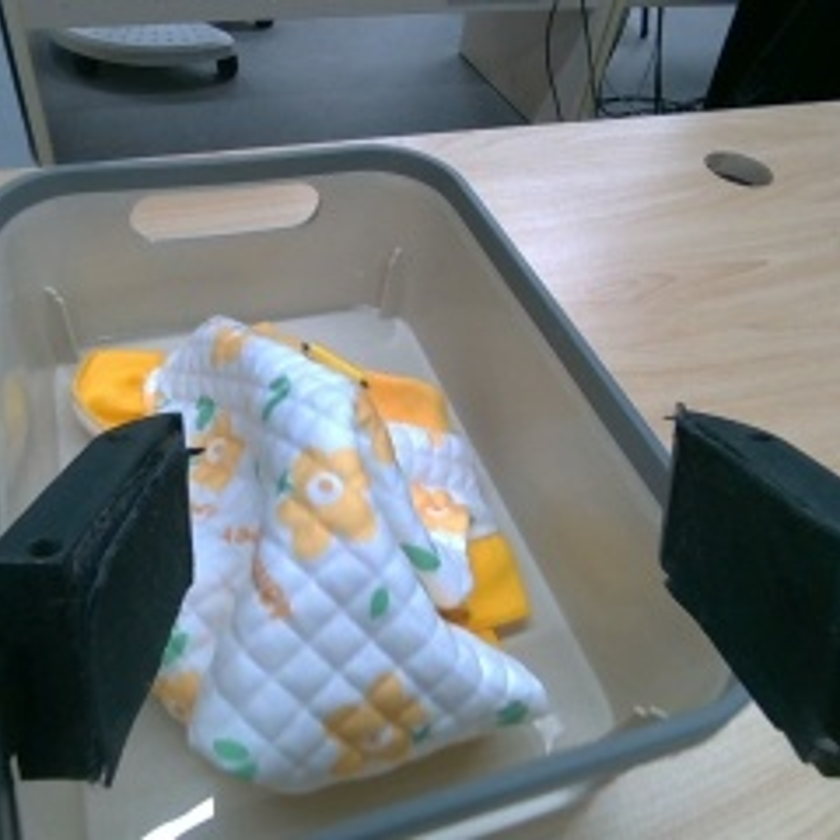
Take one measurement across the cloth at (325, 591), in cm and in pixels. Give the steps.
Actual size ≈ 14.3 cm
Endpoints: (254, 330), (374, 772)
Size in pixels = √((374 − 254)² + (772 − 330)²) = 458 px
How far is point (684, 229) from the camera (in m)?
0.484
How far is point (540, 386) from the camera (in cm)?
27.9
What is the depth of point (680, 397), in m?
0.376
